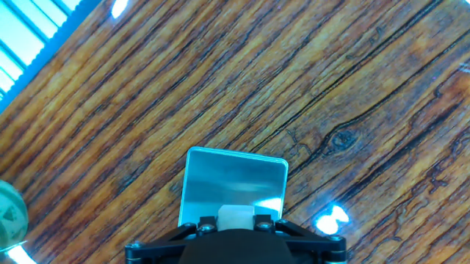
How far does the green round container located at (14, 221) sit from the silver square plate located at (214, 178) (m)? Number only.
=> 0.222
